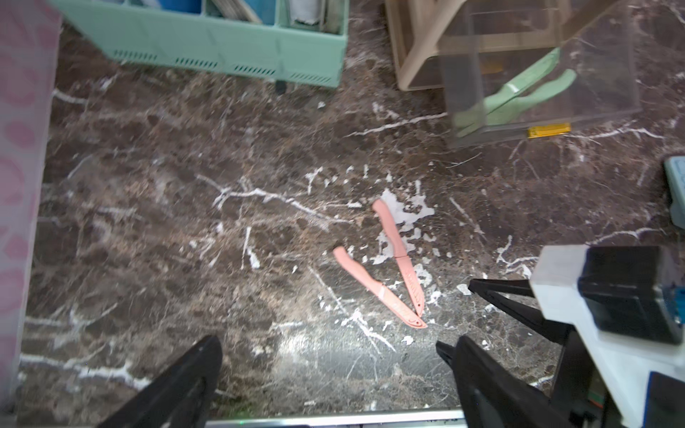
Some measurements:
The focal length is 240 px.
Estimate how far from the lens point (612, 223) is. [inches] 15.8 inches.
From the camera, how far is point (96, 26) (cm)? 27.8 centimetres.
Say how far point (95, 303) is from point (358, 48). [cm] 50.2 centimetres.
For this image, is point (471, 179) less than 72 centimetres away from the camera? Yes.
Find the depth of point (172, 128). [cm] 33.9 centimetres.
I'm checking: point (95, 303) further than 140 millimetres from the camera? Yes.
